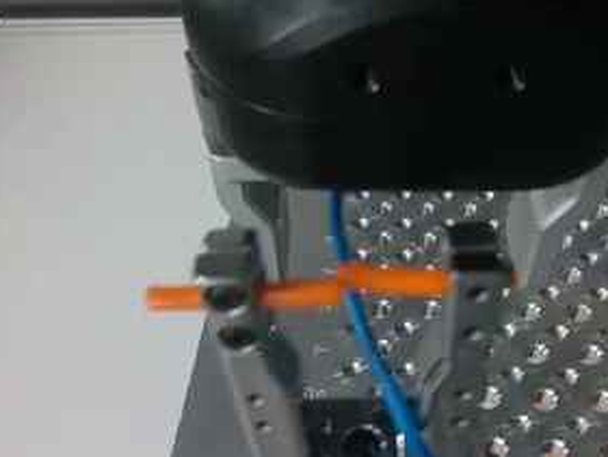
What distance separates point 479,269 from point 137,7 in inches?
21.58

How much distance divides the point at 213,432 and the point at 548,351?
0.425 ft

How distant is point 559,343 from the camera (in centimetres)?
24.9

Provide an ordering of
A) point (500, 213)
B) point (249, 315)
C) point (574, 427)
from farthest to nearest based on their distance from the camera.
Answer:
point (500, 213) → point (574, 427) → point (249, 315)

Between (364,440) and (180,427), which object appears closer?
(364,440)

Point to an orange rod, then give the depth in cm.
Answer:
(392,280), 7.2 cm

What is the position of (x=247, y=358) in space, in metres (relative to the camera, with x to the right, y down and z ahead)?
(-0.006, 0.015, 0.075)

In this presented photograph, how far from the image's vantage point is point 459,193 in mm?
313

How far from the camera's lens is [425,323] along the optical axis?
0.26 metres

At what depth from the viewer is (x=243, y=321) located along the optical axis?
0.07m

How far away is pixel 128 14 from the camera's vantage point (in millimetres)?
561

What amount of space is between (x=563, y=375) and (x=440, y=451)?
0.17 metres

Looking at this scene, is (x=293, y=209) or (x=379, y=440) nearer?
(x=379, y=440)

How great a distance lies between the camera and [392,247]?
29.2 centimetres

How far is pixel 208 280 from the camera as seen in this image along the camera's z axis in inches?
2.62

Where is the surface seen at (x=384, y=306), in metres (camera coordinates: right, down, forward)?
(0.033, 0.032, 0.269)

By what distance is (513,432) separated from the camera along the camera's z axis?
0.23 meters

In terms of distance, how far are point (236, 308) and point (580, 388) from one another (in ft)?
0.67
